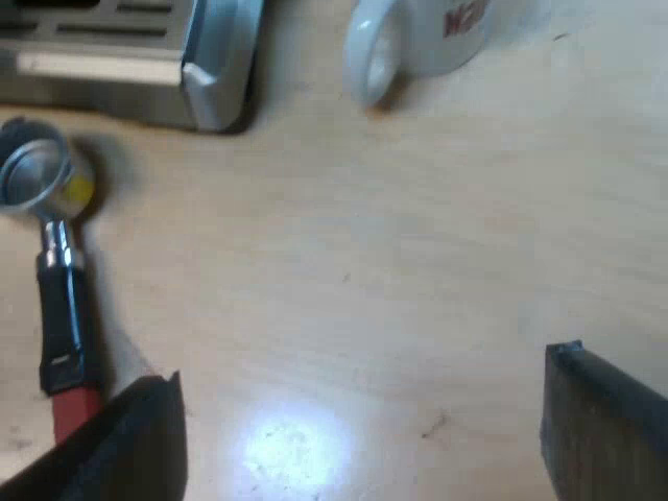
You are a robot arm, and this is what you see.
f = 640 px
(1) camera to the basket at pixel <31, 172> distance pls
Solution: 38 cm
(2) Give me the range from the camera to the point at <500, 259>.
Solution: 36 cm
(3) What distance separates the point at <288, 49> from the camera?
Solution: 41 cm
(4) Estimate, in the real 3D scene, the distance from the point at <104, 145> to the point at <500, 259>.
Solution: 25 cm
(5) How far from the camera would you say the point at <192, 198> is?
Solution: 39 cm
(6) I need to know which is nearer the camera, the point at <104, 145> or the point at <67, 423>.
Solution: the point at <67, 423>
(7) Based on this photo, what's the distance between the point at <543, 234> and the basket at pixel <31, 172>?
Solution: 30 cm
